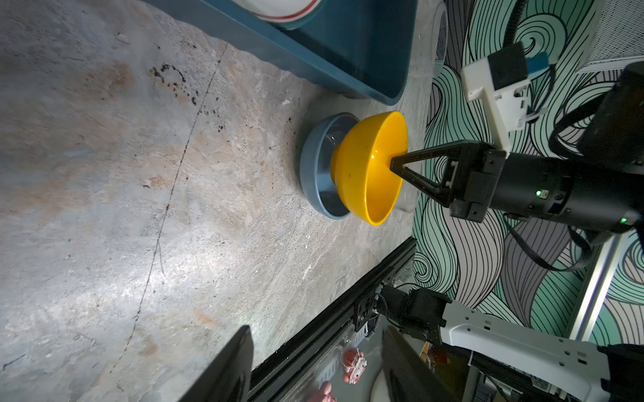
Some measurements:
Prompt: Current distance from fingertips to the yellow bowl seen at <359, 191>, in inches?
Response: Approximately 5.8 inches.

